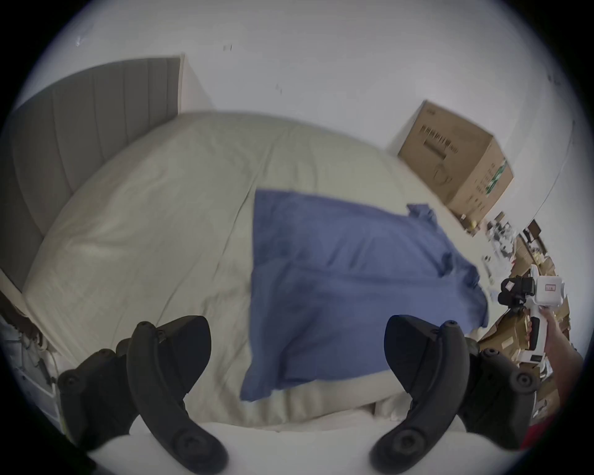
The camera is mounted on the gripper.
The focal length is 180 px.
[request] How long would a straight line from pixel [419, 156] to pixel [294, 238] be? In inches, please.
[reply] Estimated: 44.4 in.
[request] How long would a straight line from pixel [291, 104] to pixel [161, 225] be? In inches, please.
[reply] Estimated: 38.5 in.
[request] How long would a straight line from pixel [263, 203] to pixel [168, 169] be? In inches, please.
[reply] Estimated: 10.6 in.
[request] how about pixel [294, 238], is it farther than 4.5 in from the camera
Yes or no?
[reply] Yes
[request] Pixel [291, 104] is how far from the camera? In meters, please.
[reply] It's about 0.826 m away.
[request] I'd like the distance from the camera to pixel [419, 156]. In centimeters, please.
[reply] 88.0 cm from the camera.
